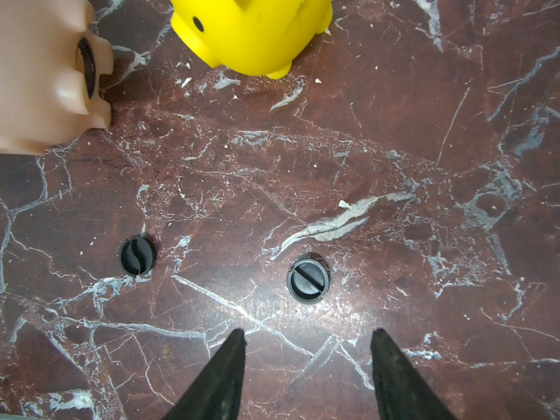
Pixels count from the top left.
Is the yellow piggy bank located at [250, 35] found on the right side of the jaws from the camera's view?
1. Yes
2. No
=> 2
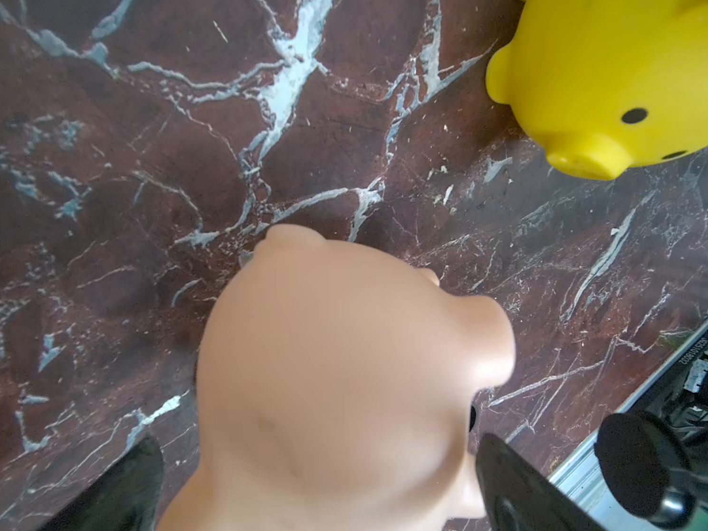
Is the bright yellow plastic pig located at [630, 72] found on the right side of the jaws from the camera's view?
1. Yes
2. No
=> 1
